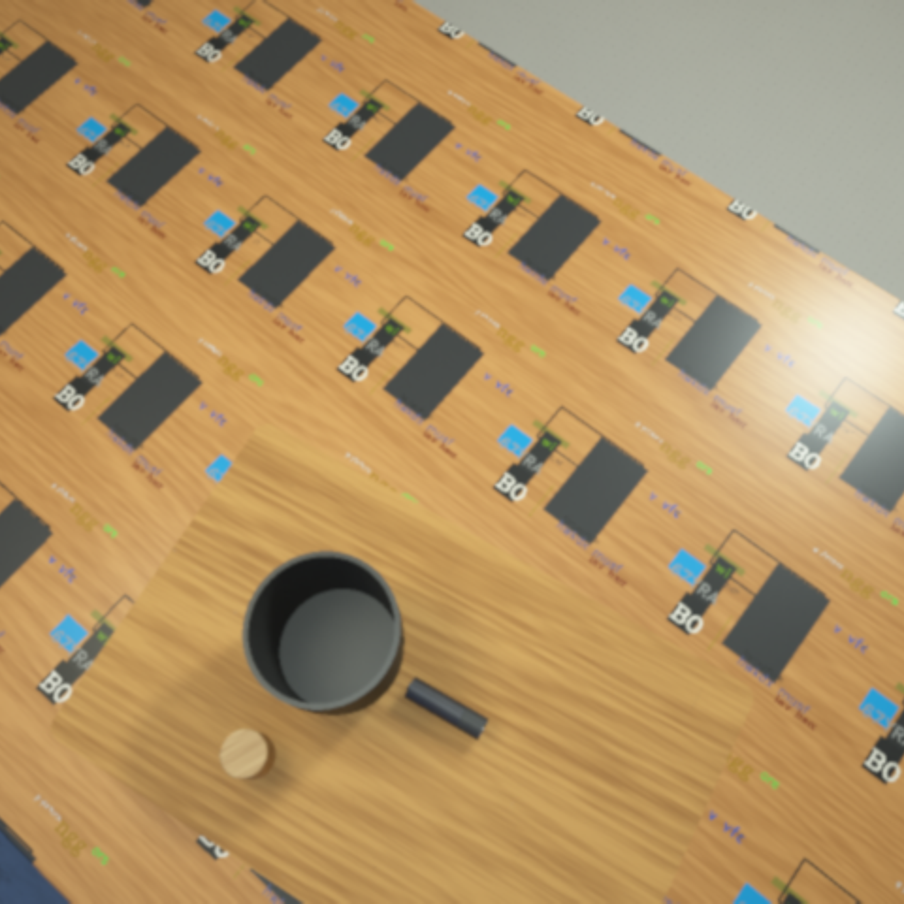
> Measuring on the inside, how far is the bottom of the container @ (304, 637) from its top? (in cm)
9.0 centimetres
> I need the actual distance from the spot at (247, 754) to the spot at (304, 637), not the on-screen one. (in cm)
10.0 centimetres
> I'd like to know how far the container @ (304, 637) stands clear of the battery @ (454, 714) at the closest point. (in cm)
1.1 centimetres
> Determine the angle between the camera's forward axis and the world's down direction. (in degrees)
21 degrees
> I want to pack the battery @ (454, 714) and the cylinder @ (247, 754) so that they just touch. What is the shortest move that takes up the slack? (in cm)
10.5 centimetres
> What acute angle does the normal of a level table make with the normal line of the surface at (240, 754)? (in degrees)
0 degrees
